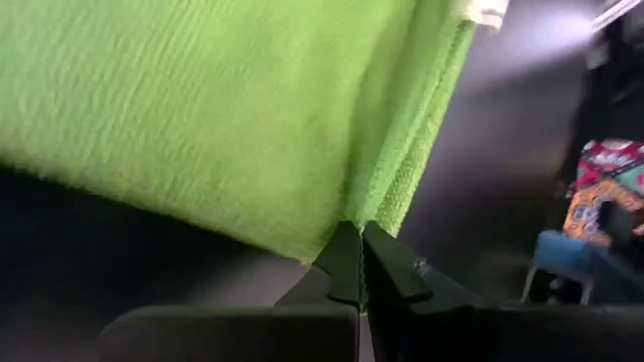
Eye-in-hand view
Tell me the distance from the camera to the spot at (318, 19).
0.106 m from the camera.
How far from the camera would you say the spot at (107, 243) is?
Approximately 0.081 m.
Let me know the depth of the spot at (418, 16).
The spot at (418, 16) sits about 0.131 m away.
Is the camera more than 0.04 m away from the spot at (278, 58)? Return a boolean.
true
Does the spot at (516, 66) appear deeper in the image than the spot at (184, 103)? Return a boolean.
true
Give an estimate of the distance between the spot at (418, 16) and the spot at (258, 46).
That's roughly 0.074 m.
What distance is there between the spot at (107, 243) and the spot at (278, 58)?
Around 0.069 m, point to point.
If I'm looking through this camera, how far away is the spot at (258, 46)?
About 0.094 m.
